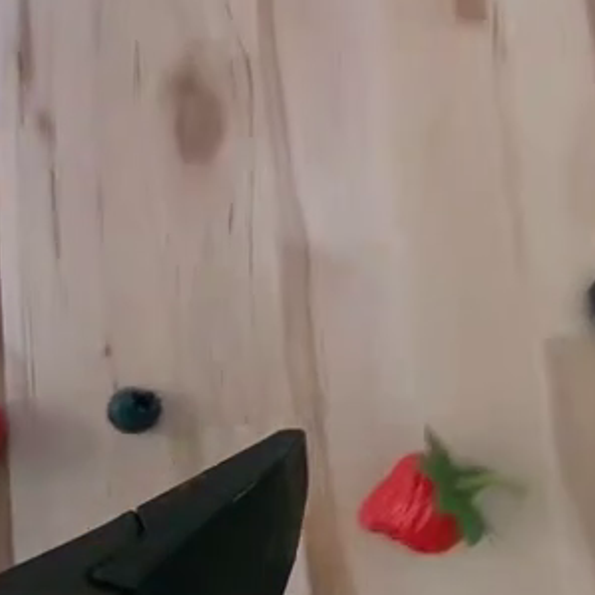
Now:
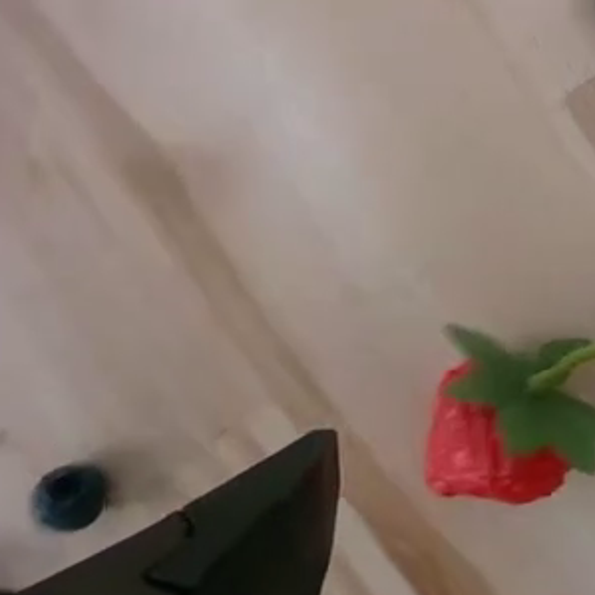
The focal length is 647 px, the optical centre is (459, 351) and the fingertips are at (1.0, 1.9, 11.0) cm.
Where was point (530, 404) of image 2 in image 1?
[453, 495]
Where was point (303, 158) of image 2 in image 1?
[387, 289]
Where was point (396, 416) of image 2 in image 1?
[361, 465]
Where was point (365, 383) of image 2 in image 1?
[351, 433]
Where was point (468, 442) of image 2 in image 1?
[407, 499]
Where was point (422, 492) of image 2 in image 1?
[352, 522]
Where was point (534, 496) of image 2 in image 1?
[427, 551]
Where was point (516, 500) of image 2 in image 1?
[415, 549]
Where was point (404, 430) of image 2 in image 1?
[362, 475]
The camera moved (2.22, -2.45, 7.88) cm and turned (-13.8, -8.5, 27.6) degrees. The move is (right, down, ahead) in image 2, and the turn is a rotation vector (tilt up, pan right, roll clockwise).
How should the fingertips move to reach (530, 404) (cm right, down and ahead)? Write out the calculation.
In image 1: (453, 495)
Lens distortion: small
Without the rotation = (453, 495) rotated by (13.8, 8.5, -27.6) degrees = (576, 307)
Disparity in y = 307 − 404 = -97 px
Pixels from centre = 307 − 351 = -44 px
Depth = (focal length × move down − pixels from centre × move ahead) ÷ disparity = (647 × (-2.45) − (-44) × 7.88) ÷ (-97) = (-1585.15 − (-346.72)) ÷ (-97) = -1238.43 ÷ (-97) = 12.8 cm
Right of the camera = (x − centre x) × depth ÷ focal length = (530 − 459) × 12.8 ÷ 647 = 1.4 cm
Down from the camera = (y − centre y) × depth ÷ focal length = (404 − 351) × 12.8 ÷ 647 = 1.0 cm
Offset = (right, down, depth) − fingertips = (1.4, 1.0, 12.8) − (1.0, 1.9, 11.0) = (0.4, -0.9, 1.8) cm
Is that point where the fingertips would close? no
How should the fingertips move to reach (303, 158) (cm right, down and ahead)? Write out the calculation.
In image 1: (387, 289)
Lens distortion: small
Without the rotation = (387, 289) rotated by (13.8, 8.5, -27.6) degrees = (420, 152)
Disparity in x = 420 − 303 = 117 px
Pixels from centre = 420 − 459 = -39 px
Depth = (focal length × move right − pixels from centre × move ahead) ÷ disparity = (647 × 2.22 − (-39) × 7.88) ÷ 117 = (1436.34 − (-307.32)) ÷ 117 = 1743.66 ÷ 117 = 14.9 cm
Right of the camera = (x − centre x) × depth ÷ focal length = (303 − 459) × 14.9 ÷ 647 = -3.6 cm
Down from the camera = (y − centre y) × depth ÷ focal length = (158 − 351) × 14.9 ÷ 647 = -4.4 cm
Offset = (right, down, depth) − fingertips = (-3.6, -4.4, 14.9) − (1.0, 1.9, 11.0) = (-4.6, -6.3, 3.9) cm
Is that point where the fingertips would close? no
